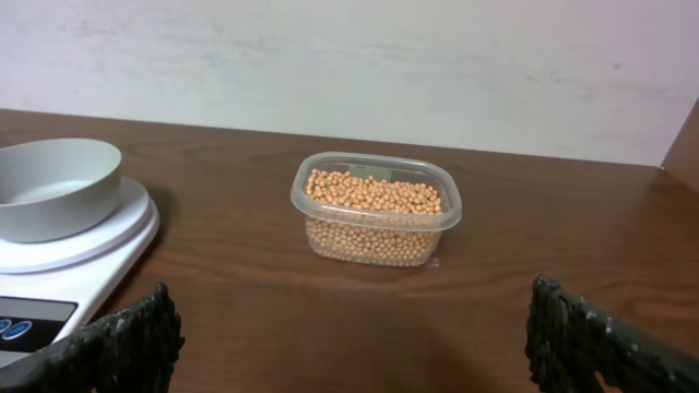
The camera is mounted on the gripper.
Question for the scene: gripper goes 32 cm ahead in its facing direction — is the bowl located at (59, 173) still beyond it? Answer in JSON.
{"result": false}

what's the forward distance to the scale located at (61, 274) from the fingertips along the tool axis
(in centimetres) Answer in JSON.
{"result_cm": 15.3}

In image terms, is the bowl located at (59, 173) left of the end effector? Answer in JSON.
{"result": true}

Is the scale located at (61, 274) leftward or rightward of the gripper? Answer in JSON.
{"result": "left"}

